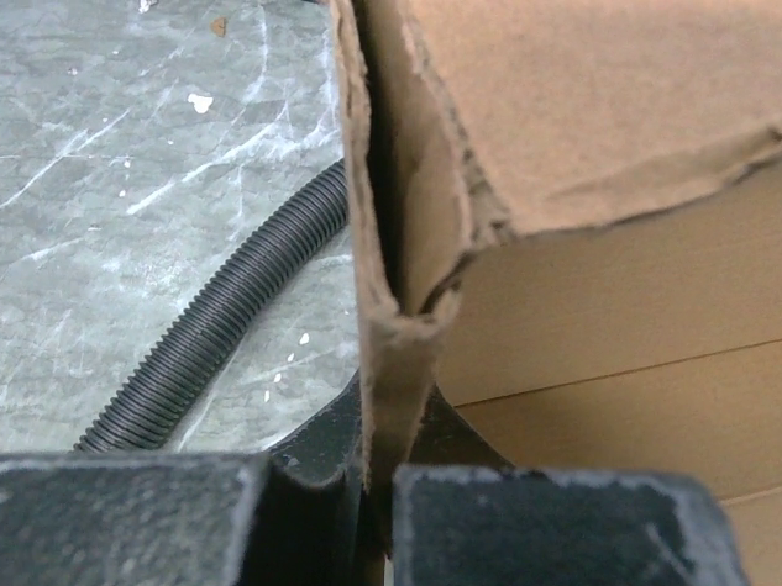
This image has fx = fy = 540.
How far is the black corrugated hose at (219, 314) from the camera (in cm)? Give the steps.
True size: about 2.5 cm
Edges: (196, 296), (243, 334)
Apparent size = sqrt((243 - 196)^2 + (334 - 296)^2) = 60 px
Depth = focal length * true size / apparent size = 540 * 2.5 / 60 = 22.5 cm
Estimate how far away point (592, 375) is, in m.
0.222
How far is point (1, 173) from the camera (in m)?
0.242
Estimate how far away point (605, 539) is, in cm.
3.1
